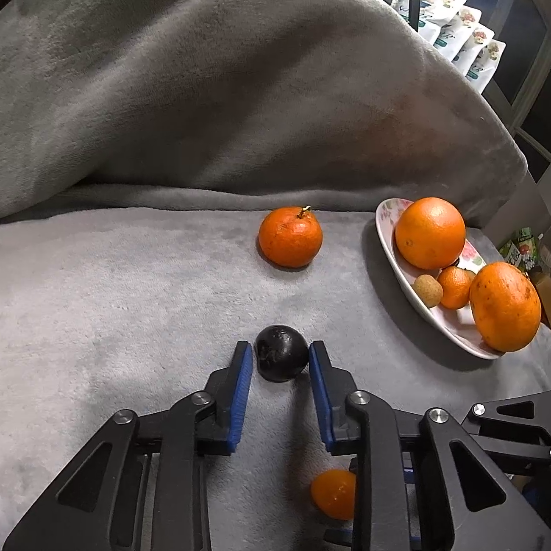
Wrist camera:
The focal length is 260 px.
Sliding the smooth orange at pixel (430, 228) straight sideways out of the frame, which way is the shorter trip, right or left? right
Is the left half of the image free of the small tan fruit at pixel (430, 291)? yes
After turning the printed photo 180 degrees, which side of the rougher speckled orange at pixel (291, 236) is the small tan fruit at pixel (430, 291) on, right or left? left
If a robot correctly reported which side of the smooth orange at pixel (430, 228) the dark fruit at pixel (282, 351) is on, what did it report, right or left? left
